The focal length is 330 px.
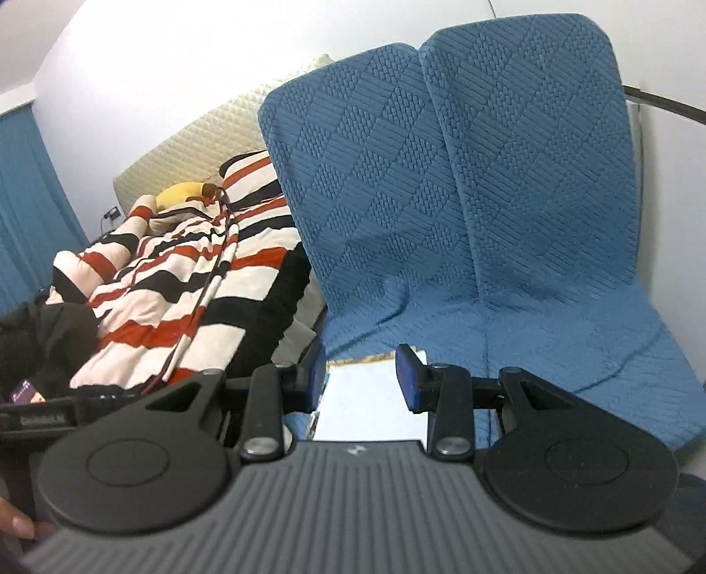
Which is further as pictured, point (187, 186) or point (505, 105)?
point (187, 186)

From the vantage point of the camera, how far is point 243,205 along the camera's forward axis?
1369 mm

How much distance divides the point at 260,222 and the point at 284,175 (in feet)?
1.271

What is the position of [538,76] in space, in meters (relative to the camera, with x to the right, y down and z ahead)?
(0.293, -0.320, 0.397)

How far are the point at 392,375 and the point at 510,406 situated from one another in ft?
1.522

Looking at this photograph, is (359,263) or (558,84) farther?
(359,263)

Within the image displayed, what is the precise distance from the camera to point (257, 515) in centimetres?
3.8

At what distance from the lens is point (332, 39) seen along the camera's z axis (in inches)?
52.71

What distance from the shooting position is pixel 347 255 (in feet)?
2.306

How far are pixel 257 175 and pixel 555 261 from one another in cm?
124.7

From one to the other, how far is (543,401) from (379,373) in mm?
473

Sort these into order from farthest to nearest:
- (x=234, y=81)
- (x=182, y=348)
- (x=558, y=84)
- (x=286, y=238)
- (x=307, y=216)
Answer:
(x=234, y=81)
(x=286, y=238)
(x=307, y=216)
(x=182, y=348)
(x=558, y=84)

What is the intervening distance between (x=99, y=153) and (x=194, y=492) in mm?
2817

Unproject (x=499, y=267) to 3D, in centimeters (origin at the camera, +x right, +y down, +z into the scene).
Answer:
(26.4, -1.3, 57.1)

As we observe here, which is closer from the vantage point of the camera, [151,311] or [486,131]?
[486,131]

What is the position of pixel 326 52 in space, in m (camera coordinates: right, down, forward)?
(-0.160, -1.131, 1.385)

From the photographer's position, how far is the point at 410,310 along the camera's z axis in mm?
703

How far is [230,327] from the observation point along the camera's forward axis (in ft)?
1.925

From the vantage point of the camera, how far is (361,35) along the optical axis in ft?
4.317

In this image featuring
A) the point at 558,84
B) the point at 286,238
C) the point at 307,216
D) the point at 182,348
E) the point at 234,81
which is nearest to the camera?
the point at 558,84

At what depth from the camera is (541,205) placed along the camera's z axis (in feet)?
1.646

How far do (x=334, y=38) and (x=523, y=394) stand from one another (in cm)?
176.8

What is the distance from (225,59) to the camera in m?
1.440
